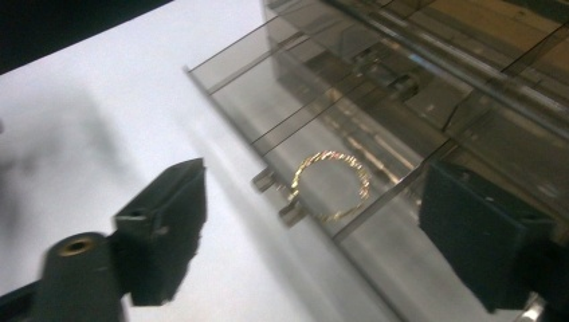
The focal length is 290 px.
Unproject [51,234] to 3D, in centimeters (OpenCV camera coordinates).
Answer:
(-17.1, 5.4, 21.2)

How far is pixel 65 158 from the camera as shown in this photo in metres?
0.249

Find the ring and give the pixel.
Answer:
(332, 184)

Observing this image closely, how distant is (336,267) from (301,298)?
1.10 inches

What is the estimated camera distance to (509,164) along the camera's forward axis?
11.8 centimetres

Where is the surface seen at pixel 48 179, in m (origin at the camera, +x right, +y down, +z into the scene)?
(-0.195, 0.015, 0.240)

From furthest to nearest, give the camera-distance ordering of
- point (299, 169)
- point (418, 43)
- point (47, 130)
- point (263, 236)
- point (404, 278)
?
point (47, 130), point (299, 169), point (263, 236), point (404, 278), point (418, 43)

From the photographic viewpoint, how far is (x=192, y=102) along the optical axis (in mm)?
269

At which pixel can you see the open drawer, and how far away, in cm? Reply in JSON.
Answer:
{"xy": [269, 101], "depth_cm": 25.9}

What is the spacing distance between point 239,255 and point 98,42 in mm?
316

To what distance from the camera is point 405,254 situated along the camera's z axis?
0.179 m

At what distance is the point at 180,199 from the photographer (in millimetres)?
75

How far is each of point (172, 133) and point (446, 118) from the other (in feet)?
0.682

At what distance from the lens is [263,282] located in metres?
0.179

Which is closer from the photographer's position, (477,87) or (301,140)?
(477,87)

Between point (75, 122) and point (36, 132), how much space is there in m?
0.037

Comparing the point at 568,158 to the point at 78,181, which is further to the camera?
the point at 78,181

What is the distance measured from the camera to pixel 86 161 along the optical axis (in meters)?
0.246

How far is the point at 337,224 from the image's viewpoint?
194mm
